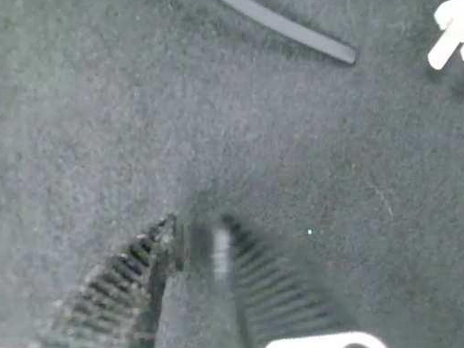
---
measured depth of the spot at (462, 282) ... 14.9 cm.
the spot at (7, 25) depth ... 11.6 cm.
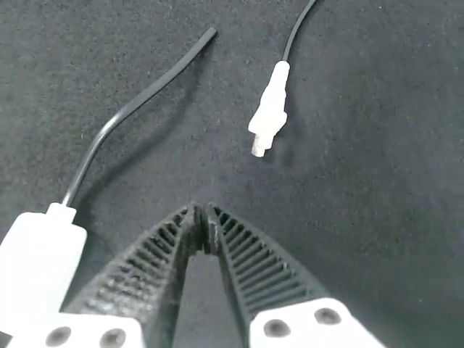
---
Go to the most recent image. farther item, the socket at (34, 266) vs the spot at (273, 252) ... The socket at (34, 266).
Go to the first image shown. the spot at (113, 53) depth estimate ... 12.1 cm.
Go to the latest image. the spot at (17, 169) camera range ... 17.3 cm.
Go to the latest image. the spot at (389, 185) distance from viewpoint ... 17.2 cm.
